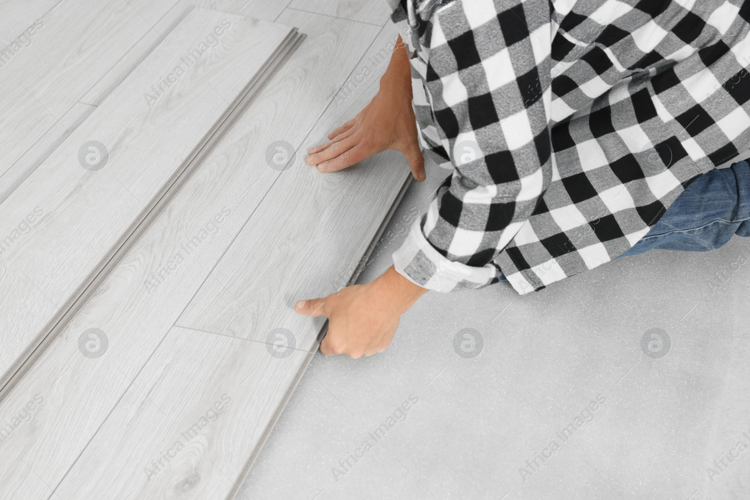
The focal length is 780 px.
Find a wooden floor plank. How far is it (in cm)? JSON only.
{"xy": [303, 237], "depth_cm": 115.6}
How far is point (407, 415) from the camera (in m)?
1.060
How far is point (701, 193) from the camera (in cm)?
104.8
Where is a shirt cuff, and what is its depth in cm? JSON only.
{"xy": [437, 265], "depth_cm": 92.2}
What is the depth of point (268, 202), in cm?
118.0
